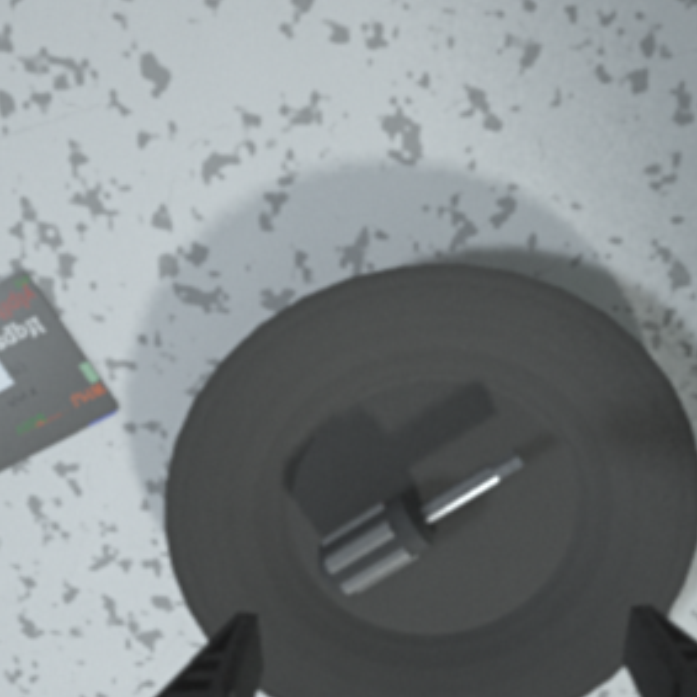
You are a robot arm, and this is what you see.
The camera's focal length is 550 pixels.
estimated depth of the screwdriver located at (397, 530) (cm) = 17.6
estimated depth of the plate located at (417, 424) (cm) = 19.0
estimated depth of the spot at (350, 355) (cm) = 17.9
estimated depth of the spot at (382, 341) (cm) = 17.7
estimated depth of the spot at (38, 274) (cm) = 19.4
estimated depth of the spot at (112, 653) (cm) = 22.5
